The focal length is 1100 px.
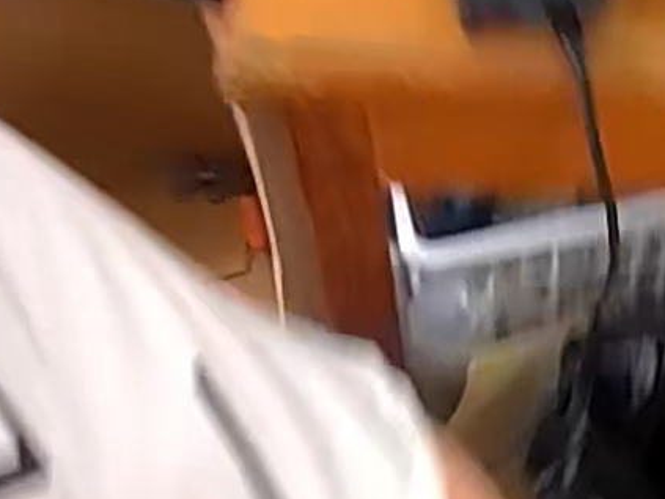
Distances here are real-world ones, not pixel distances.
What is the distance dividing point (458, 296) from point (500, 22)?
1.127ft

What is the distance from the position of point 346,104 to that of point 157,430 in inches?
12.33

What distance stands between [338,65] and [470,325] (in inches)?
13.71

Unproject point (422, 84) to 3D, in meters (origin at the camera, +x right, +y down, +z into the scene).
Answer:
(0.042, -0.076, 0.519)

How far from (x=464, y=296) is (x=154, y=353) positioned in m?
0.583

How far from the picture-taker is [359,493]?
0.976 feet

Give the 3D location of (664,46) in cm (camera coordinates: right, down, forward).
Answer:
(15.3, -9.4, 50.3)

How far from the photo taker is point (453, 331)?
82.5cm

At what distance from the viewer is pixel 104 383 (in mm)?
238

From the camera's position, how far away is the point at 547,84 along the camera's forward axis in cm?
50.2

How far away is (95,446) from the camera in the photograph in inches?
9.20

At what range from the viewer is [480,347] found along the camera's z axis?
2.728 ft

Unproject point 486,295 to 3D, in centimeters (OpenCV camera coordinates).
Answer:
(11.5, 3.4, 82.2)

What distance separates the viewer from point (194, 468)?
0.835 ft

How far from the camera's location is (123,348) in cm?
24.5

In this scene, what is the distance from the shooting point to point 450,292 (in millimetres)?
820
